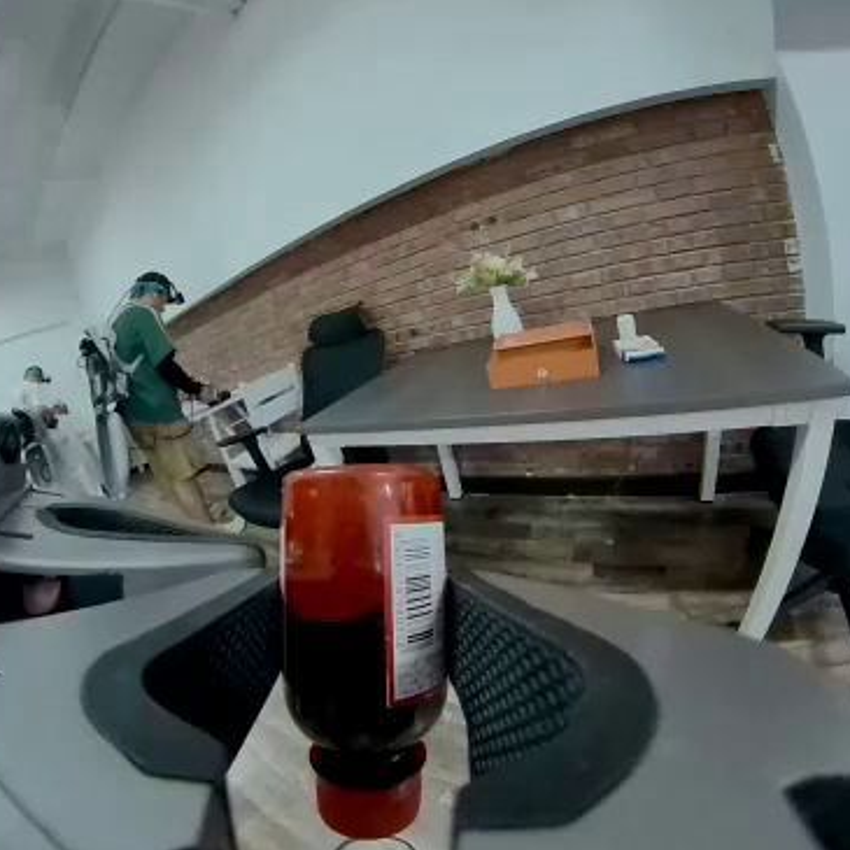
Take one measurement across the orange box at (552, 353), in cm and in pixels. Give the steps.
Actual size ≈ 26.2 cm
Endpoints: (486, 363), (595, 348)
Apparent size = sqrt((595 - 486)^2 + (363 - 348)^2) = 110 px
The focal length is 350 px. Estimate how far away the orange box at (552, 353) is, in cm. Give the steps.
Depth = focal length * actual size / apparent size = 350 * 26.2 / 110 = 83.4 cm
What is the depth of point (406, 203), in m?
1.327
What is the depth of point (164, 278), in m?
1.703
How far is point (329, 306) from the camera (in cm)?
171.7
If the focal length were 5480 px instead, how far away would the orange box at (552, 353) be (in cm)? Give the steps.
Depth = focal length * actual size / apparent size = 5480 * 26.2 / 110 = 1305.2 cm
